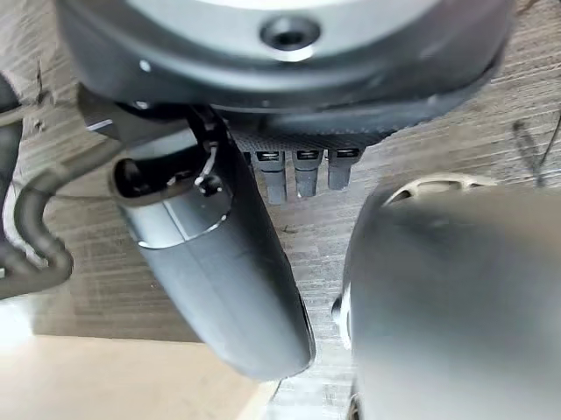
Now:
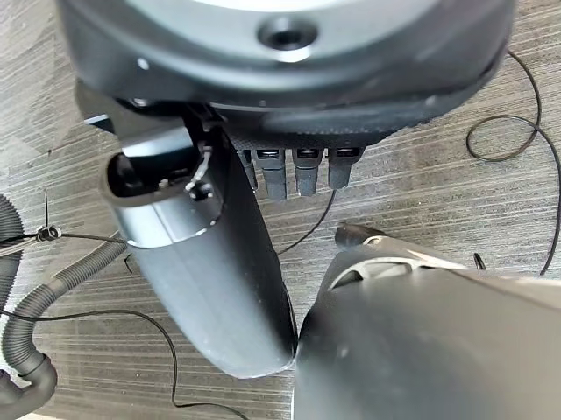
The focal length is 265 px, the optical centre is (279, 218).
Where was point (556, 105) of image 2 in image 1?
out of view
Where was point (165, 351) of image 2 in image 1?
hidden
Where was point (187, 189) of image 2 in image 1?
moved
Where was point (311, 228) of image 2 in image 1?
hidden
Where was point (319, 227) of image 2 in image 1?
hidden
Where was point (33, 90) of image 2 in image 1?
[17, 21]
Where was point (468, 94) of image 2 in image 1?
on the gripper
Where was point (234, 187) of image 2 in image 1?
on the gripper
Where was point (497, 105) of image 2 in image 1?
out of view
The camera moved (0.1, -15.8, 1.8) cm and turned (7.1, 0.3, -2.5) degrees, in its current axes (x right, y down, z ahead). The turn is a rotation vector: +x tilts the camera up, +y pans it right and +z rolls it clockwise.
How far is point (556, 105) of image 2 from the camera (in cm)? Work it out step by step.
Same point in image 1: out of view, so can't triangulate
Estimated depth ~ 46.0 cm
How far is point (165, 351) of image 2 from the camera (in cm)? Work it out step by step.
Same point in image 1: hidden, so can't triangulate
Estimated depth ~ 72.7 cm
